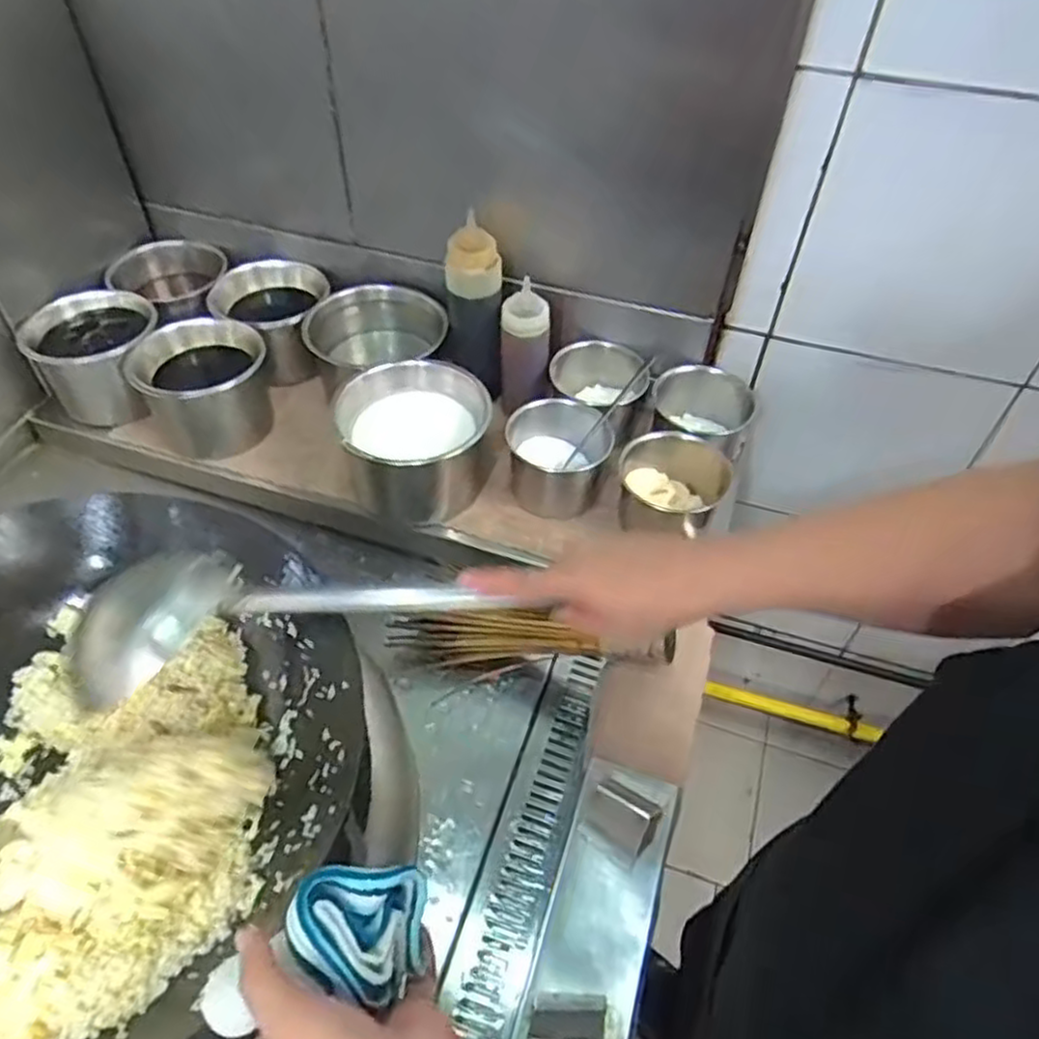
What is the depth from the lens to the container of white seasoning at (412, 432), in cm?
84.2
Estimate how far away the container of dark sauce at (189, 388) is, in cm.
89.7
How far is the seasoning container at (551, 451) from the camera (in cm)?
86.1
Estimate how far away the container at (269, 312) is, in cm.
100.4
